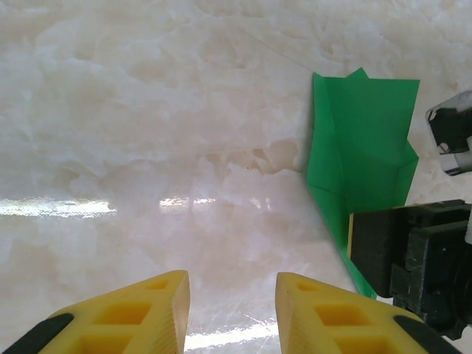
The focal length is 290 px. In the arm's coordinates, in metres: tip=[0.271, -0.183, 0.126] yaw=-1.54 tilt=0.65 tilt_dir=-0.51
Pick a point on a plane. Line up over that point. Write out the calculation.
Plane: at (361, 147)
Spot straight below the gripper: (173, 242)
Gap right in the image ≈ 0.154 m
Gap up in the image ≈ 0.074 m
Image right, in the arm's axes = (cos(yaw), sin(yaw)) = (cos(-1.54), sin(-1.54)) = (0.031, -1.000)
Image up, in the arm's axes = (-sin(yaw), cos(yaw)) = (1.000, 0.031)
Move = gap right × image right + gap up × image up = 0.154 × (0.031, -1.000) + 0.074 × (1.000, 0.031) = (0.079, -0.152) m
Target = tip + move = (0.271, -0.183) + (0.079, -0.152) = (0.350, -0.335) m
Length of the move = √(0.079² + (-0.152)²) = 0.171 m
Already lined up (within 0.02 m)? 0.171 ≥ 0.02, so no
